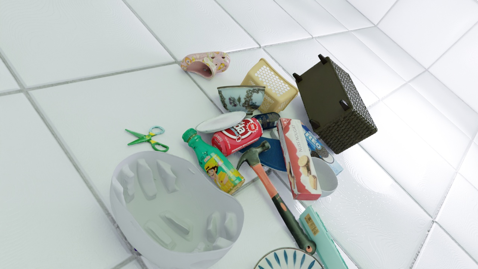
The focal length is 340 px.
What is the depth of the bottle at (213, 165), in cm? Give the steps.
Edge pixels: (185, 131), (237, 189)
True size ≈ 21.4 cm
Size in pixels = sqrt((237 - 185)^2 + (189 - 131)^2) = 78 px
Depth = focal length * true size / size in pixels = 340 * 21.4 / 78 = 93.3 cm
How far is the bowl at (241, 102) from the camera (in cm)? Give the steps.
Edge pixels: (218, 92), (264, 93)
True size ≈ 15.4 cm
Size in pixels = sqrt((264 - 218)^2 + (93 - 92)^2) = 46 px
Depth = focal length * true size / size in pixels = 340 * 15.4 / 46 = 113.8 cm
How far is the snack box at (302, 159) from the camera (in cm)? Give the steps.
Edge pixels: (288, 118), (308, 200)
True size ≈ 24.9 cm
Size in pixels = sqrt((308 - 288)^2 + (200 - 118)^2) = 84 px
Depth = focal length * true size / size in pixels = 340 * 24.9 / 84 = 100.8 cm
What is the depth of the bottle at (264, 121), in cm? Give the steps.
Edge pixels: (252, 117), (276, 112)
True size ≈ 8.2 cm
Size in pixels = sqrt((276 - 252)^2 + (117 - 112)^2) = 25 px
Depth = focal length * true size / size in pixels = 340 * 8.2 / 25 = 111.5 cm
